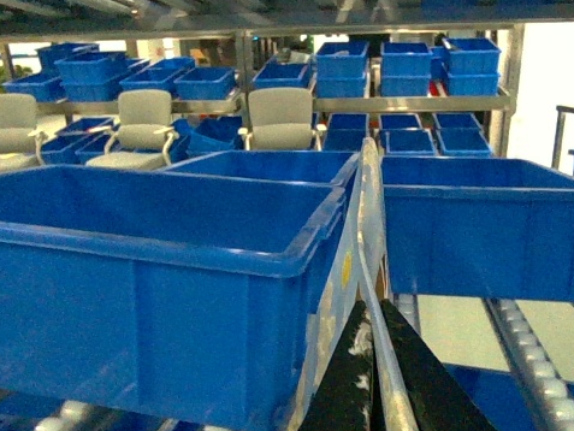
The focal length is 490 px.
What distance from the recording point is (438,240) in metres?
0.705

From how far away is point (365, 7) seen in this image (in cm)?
97.9

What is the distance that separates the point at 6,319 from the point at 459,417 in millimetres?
489

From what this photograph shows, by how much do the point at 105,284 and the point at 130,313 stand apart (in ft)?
0.106

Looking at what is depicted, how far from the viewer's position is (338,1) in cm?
98.5

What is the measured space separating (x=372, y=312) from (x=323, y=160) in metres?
0.990

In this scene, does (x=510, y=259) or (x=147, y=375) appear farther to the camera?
(x=510, y=259)

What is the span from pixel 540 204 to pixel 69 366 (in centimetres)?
61.2

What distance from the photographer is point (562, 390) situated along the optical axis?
0.485m

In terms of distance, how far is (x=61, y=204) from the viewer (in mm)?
807

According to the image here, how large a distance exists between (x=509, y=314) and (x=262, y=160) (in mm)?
624

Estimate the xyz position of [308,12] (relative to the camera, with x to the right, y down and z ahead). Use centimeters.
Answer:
(4.5, -41.9, 99.4)

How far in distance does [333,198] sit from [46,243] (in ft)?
0.833

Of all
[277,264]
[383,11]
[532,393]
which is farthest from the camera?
[383,11]

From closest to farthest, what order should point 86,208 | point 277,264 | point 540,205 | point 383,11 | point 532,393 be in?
point 277,264, point 532,393, point 540,205, point 86,208, point 383,11

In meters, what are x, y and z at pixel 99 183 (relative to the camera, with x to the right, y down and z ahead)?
(-0.298, -0.052, 0.803)

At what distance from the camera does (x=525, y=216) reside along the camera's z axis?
671 millimetres

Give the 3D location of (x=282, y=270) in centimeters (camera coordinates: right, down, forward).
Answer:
(-0.3, 4.2, 37.8)

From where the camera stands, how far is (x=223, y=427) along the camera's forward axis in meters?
0.436

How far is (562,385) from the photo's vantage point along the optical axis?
1.622 ft

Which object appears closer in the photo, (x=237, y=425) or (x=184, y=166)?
(x=237, y=425)

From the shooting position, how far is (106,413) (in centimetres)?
49.3

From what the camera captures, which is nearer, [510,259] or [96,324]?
[96,324]
